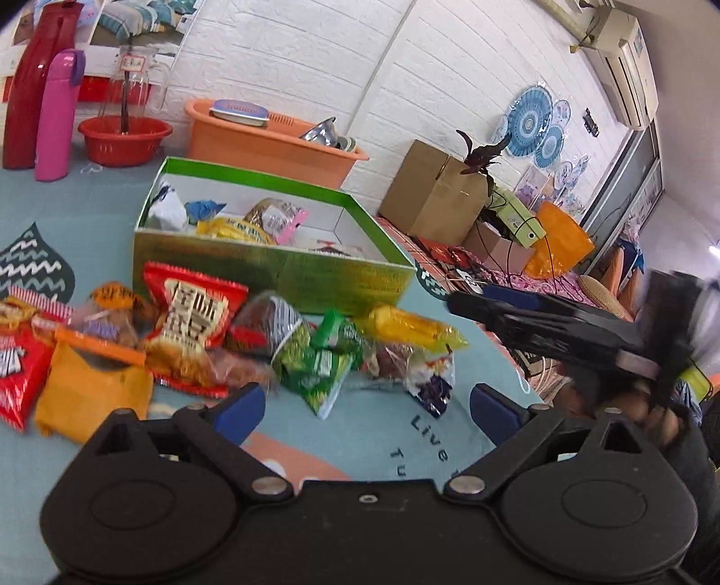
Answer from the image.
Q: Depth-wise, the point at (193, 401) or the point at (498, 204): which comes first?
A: the point at (193, 401)
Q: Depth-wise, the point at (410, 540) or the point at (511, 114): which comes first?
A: the point at (410, 540)
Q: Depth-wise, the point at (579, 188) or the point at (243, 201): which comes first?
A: the point at (243, 201)
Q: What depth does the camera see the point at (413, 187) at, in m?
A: 0.871 m
